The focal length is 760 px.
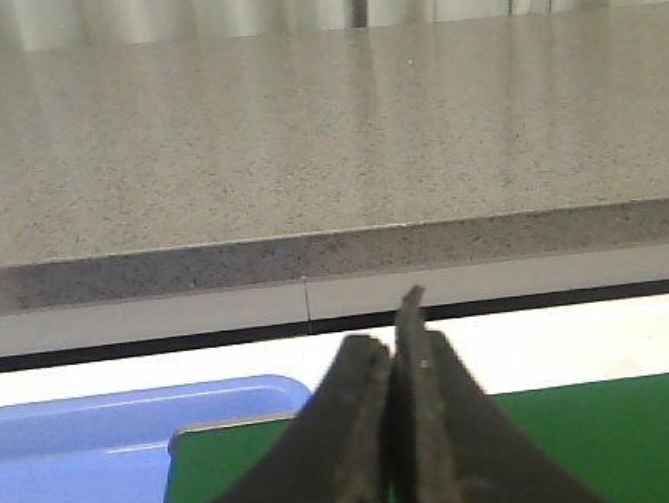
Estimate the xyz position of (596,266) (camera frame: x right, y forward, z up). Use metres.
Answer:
(0.214, 0.614, -0.012)

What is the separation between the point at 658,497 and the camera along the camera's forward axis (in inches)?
14.66

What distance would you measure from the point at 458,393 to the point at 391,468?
0.02 m

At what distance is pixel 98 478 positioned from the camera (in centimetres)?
50.6

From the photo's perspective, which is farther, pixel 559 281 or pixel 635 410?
pixel 559 281

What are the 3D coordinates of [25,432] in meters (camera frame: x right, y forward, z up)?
(-0.197, 0.519, -0.115)

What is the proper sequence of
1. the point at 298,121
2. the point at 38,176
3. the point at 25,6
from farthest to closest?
the point at 25,6 → the point at 298,121 → the point at 38,176

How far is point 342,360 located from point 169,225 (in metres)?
0.52

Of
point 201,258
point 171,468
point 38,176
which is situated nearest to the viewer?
point 171,468

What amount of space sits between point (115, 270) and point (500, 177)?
1.032ft

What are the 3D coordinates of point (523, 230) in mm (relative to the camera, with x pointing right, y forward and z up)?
(148, 588, 16)

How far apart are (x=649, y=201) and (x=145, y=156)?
0.45 meters

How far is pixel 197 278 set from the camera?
587mm

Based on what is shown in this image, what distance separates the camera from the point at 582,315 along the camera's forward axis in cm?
61.9

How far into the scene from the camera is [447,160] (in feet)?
2.20

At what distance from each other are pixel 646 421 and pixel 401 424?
0.36m

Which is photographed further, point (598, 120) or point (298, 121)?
point (298, 121)

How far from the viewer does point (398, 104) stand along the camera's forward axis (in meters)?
0.81

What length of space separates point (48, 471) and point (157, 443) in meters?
0.07

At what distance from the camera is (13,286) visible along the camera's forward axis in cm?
57.6

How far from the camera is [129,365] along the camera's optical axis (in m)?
0.60

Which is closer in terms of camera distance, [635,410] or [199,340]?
[635,410]

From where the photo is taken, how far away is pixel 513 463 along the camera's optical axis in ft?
0.24
